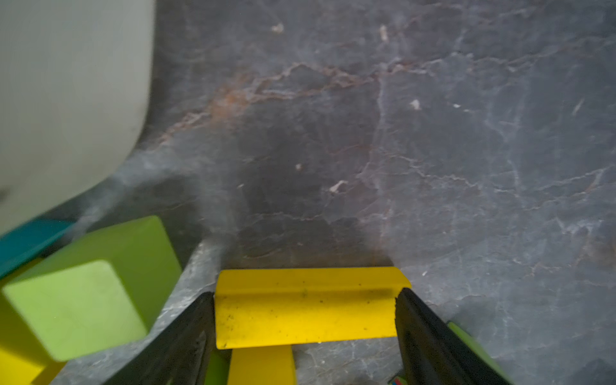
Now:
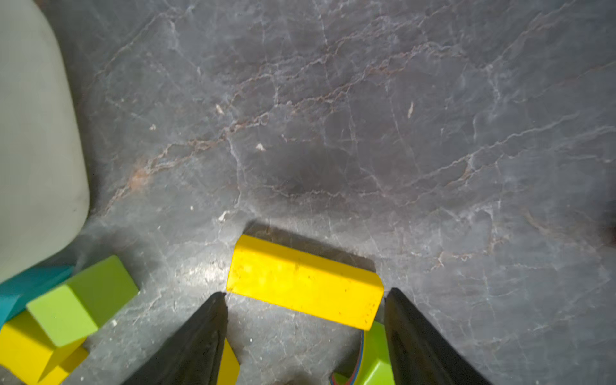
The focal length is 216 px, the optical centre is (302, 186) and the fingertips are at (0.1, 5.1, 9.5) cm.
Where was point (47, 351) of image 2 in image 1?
[32, 366]
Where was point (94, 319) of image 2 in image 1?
[143, 318]
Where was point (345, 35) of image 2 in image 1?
out of view
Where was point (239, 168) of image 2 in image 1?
[380, 126]
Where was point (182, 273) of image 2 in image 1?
[256, 255]
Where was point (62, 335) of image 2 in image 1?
[70, 342]
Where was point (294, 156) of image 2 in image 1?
[449, 127]
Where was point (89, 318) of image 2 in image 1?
[137, 316]
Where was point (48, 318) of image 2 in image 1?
[48, 313]
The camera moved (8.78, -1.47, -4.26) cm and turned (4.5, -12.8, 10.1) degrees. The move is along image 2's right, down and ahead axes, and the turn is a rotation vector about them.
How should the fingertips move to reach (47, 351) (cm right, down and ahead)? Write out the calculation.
Same point in image 1: (32, 366)
Lens distortion: small
With the camera's turn undone = (32, 366) rotated by (-4.5, 12.8, -10.1) degrees = (146, 392)
Disparity in x = 146 - 47 = 99 px
Pixels from centre = 146 - 302 = -156 px
Depth = (focal length * move right - pixels from centre * move ahead) / disparity = (216 * 8.78 - (-156) * (-4.26)) / 99 = (1896.48 - 664.56) / 99 = 1231.92 / 99 = 12.4 cm
Right of the camera ≈ -14.7 cm
Down from the camera ≈ 8.9 cm
Offset = (right, down, depth) - fingertips = (-14.7, 8.9, 12.4) - (0.1, 5.1, 9.5) = (-14.8, 3.8, 2.9) cm
Would the fingertips close on that exact spot? no
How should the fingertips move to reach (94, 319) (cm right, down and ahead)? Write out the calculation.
Same point in image 1: (143, 318)
Lens distortion: small
With the camera's turn undone = (143, 318) rotated by (-4.5, 12.8, -10.1) degrees = (226, 346)
Disparity in x = 226 - 94 = 132 px
Pixels from centre = 226 - 302 = -76 px
Depth = (focal length * move right - pixels from centre * move ahead) / disparity = (216 * 8.78 - (-76) * (-4.26)) / 132 = (1896.48 - 323.76) / 132 = 1572.72 / 132 = 11.9 cm
Right of the camera ≈ -11.5 cm
Down from the camera ≈ 6.8 cm
Offset = (right, down, depth) - fingertips = (-11.5, 6.8, 11.9) - (0.1, 5.1, 9.5) = (-11.6, 1.7, 2.4) cm
Would the fingertips close on that exact spot? no
